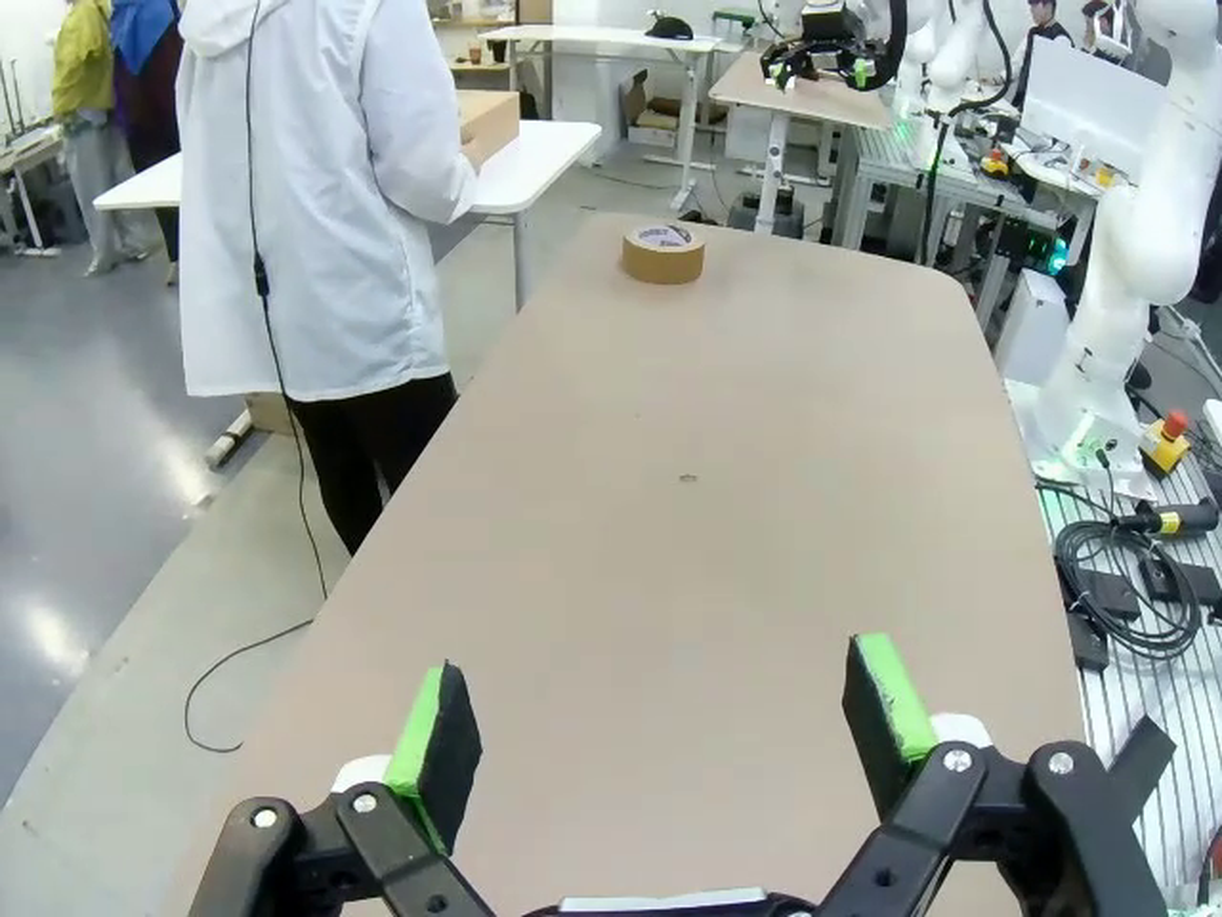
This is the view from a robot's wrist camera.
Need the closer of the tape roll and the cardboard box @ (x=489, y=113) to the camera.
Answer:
The tape roll.
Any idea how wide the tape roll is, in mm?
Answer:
105mm.
